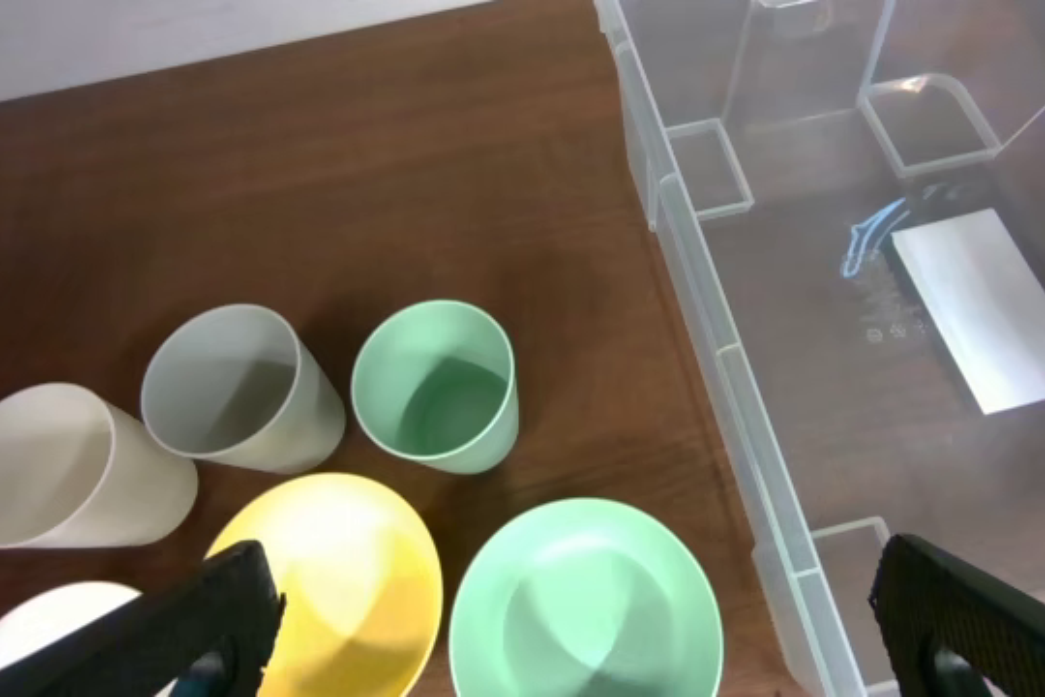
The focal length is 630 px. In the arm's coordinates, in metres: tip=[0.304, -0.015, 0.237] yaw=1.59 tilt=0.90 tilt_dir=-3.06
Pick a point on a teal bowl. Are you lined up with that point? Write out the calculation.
Teal bowl: at (587, 620)
Going straight down, the gripper lands at: (612, 622)
Offset right in the image ≈ -0.013 m
Offset up in the image ≈ 0.001 m
Image right, in the arm's axes = (cos(yaw), sin(yaw)) = (cos(1.59), sin(1.59)) = (-0.019, 1.000)
Image up, in the arm's axes = (-sin(yaw), cos(yaw)) = (-1.000, -0.019)
Move = offset right × image right + offset up × image up = -0.013 × (-0.019, 1.000) + 0.001 × (-1.000, -0.019) = (-0.001, -0.013) m
New position = tip + move = (0.304, -0.015) + (-0.001, -0.013) = (0.303, -0.028) m
Length of the move = √((-0.001)² + (-0.013)²) = 0.013 m
Lined up (within 0.02 m)? 0.013 < 0.02, so yes
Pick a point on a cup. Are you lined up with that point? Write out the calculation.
Cup: at (436, 407)
Going straight down, the gripper lands at: (612, 622)
Offset right in the image ≈ -0.102 m
Offset up in the image ≈ 0.115 m
Image right, in the arm's axes = (cos(yaw), sin(yaw)) = (cos(1.59), sin(1.59)) = (-0.019, 1.000)
Image up, in the arm's axes = (-sin(yaw), cos(yaw)) = (-1.000, -0.019)
Move = offset right × image right + offset up × image up = -0.102 × (-0.019, 1.000) + 0.115 × (-1.000, -0.019) = (-0.113, -0.104) m
New position = tip + move = (0.304, -0.015) + (-0.113, -0.104) = (0.191, -0.119) m
Length of the move = √((-0.113)² + (-0.104)²) = 0.154 m
Lined up (within 0.02 m)? 0.154 ≥ 0.02, so no
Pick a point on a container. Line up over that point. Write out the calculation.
Container: at (871, 138)
Going straight down, the gripper lands at: (612, 622)
Offset right in the image ≈ 0.181 m
Offset up in the image ≈ 0.308 m
Image right, in the arm's axes = (cos(yaw), sin(yaw)) = (cos(1.59), sin(1.59)) = (-0.019, 1.000)
Image up, in the arm's axes = (-sin(yaw), cos(yaw)) = (-1.000, -0.019)
Move = offset right × image right + offset up × image up = 0.181 × (-0.019, 1.000) + 0.308 × (-1.000, -0.019) = (-0.311, 0.175) m
New position = tip + move = (0.304, -0.015) + (-0.311, 0.175) = (-0.007, 0.160) m
Length of the move = √((-0.311)² + 0.175²) = 0.357 m
Lined up before the move (within 0.02 m)? 0.357 ≥ 0.02, so no
